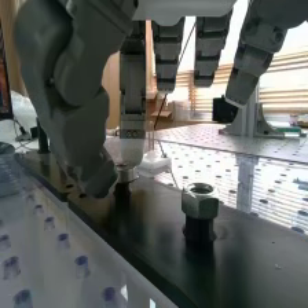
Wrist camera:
The width across the hex nut @ 200,201 works out to 2cm.
The distance between the camera and the hex nut @ 200,201 comes out to 9cm.
The distance separating the hex nut @ 200,201 and the bearing @ 125,175 is roughly 7cm.
